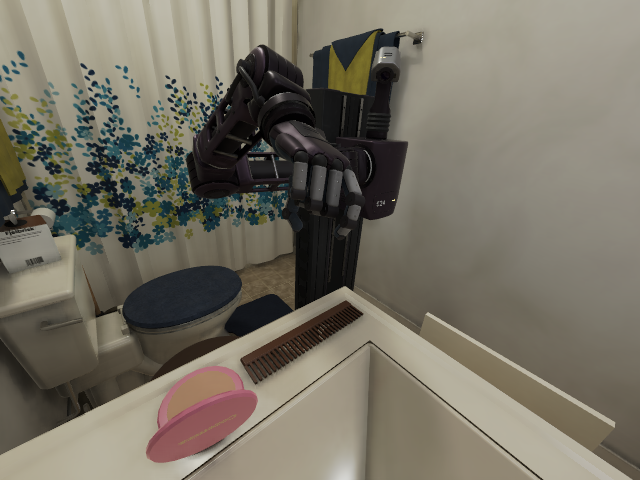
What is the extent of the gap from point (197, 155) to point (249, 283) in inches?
62.17

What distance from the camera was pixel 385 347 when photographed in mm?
290

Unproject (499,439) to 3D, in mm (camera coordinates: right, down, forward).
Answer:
(150, 167, 209)

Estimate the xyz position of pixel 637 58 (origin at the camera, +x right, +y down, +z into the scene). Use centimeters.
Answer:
(88.7, -50.7, 70.0)

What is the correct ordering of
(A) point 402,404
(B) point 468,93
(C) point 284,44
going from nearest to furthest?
(A) point 402,404, (B) point 468,93, (C) point 284,44

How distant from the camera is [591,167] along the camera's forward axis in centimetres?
81.2

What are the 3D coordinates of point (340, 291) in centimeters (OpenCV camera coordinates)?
(3.1, 7.8, 37.9)

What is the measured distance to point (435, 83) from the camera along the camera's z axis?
3.623 feet

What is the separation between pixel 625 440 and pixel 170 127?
237.0 cm

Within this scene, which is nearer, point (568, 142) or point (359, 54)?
point (568, 142)

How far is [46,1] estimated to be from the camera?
0.96 metres

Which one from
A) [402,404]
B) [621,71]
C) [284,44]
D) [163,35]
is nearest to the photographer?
[402,404]

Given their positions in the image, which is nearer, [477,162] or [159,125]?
[477,162]

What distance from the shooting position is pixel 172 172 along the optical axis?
4.631ft

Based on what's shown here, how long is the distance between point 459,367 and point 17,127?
5.487 feet

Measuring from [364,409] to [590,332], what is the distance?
1.14m

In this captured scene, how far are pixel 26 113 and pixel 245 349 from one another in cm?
149.5

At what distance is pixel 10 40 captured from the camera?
37.40 inches

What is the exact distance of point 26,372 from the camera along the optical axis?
0.75 m

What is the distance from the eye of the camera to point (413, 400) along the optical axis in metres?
0.25

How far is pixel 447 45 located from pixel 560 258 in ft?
3.12

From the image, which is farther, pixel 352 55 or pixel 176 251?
pixel 176 251

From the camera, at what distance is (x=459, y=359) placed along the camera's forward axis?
608mm
